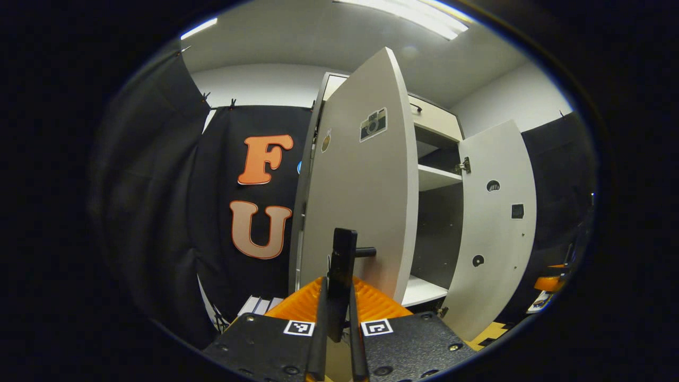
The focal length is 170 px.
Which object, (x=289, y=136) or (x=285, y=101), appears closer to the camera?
(x=289, y=136)

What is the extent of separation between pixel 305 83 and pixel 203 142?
1.377ft

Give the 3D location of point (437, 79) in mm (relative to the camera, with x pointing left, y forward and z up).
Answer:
(-419, 466, 549)

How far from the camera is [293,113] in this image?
0.343 metres

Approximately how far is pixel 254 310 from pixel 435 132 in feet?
1.145

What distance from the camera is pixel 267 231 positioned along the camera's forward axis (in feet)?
0.997

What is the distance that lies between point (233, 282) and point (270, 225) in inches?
7.67

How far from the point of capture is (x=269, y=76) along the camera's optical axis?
45.7 cm

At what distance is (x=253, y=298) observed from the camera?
6.67 inches

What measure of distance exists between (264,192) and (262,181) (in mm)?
26

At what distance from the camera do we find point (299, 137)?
338 millimetres

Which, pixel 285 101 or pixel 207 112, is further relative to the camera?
pixel 285 101

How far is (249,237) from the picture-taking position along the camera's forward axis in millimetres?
295

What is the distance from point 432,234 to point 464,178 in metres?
0.122

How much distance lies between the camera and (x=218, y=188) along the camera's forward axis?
28.6 cm

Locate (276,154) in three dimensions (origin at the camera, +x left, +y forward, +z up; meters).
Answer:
(0.127, 0.320, 0.091)

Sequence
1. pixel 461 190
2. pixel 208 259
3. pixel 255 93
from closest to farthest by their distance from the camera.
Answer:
pixel 461 190 → pixel 208 259 → pixel 255 93

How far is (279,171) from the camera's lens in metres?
0.319

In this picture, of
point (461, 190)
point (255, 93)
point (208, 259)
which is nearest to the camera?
point (461, 190)

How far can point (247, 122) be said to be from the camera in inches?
12.34

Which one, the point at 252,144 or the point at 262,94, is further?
the point at 262,94

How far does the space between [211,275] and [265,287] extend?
0.133 metres

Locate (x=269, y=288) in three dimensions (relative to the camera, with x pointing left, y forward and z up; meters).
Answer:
(0.152, 0.296, -0.237)
